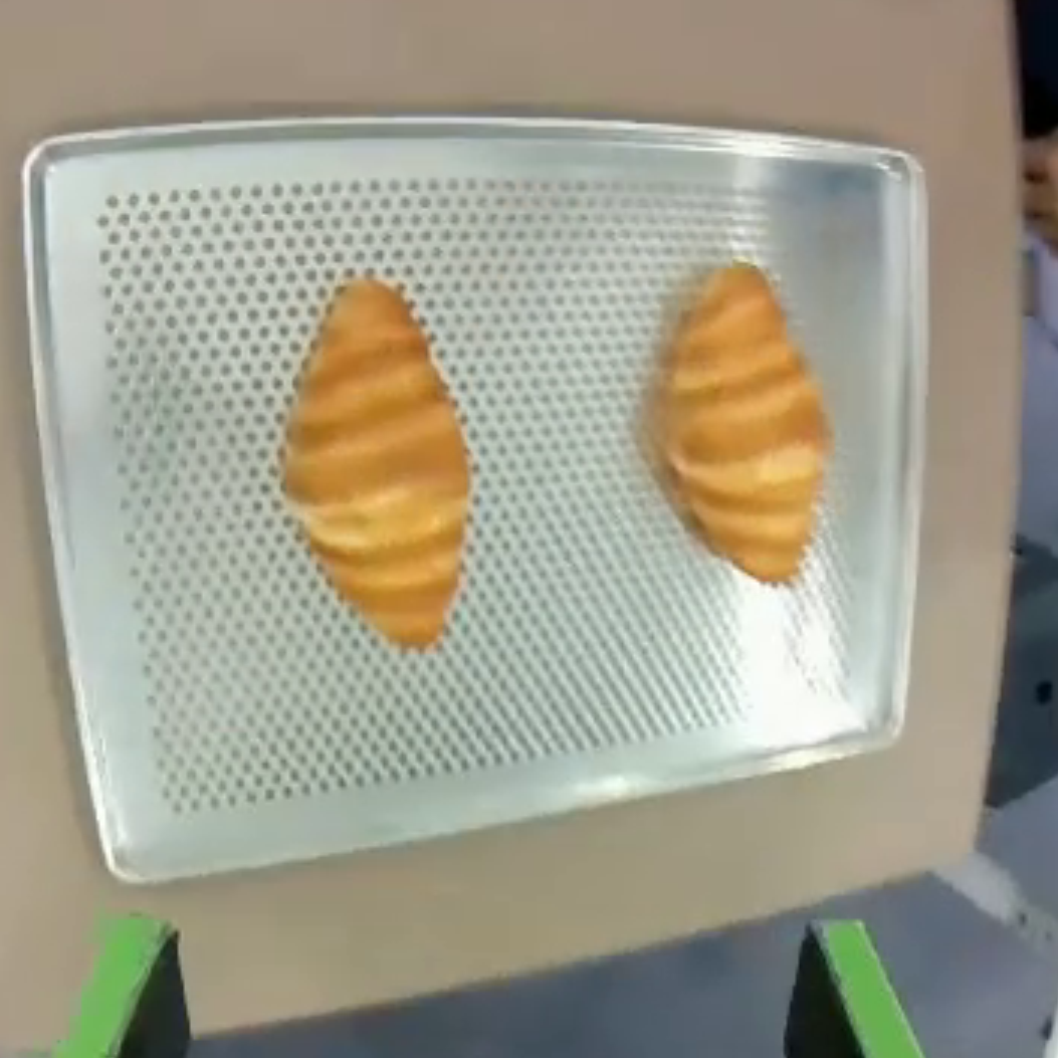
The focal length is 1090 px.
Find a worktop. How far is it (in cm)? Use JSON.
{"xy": [372, 4], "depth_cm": 39.3}
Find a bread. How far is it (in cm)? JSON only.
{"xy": [378, 456], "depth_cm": 40.1}
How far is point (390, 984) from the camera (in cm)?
52.1
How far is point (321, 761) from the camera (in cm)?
47.4
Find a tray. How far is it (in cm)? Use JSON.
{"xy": [522, 761], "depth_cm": 50.5}
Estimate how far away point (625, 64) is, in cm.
43.1
